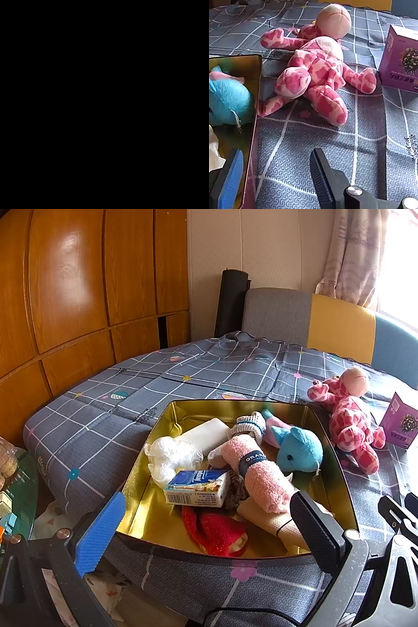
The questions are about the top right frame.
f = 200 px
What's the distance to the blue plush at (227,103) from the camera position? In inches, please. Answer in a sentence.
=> The estimated depth of the blue plush at (227,103) from the camera is 8.7in.
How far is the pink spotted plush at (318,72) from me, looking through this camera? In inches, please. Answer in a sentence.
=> The range from the camera to the pink spotted plush at (318,72) is 11.4in.
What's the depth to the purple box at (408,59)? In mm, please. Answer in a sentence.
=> Relative to the camera, the purple box at (408,59) sits at a depth of 347mm.
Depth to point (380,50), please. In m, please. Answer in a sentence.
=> The depth of point (380,50) is 0.553m.
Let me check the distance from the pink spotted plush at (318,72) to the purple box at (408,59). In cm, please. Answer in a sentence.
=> The real-world distance between the pink spotted plush at (318,72) and the purple box at (408,59) is approximately 19.3cm.
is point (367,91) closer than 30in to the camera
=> yes
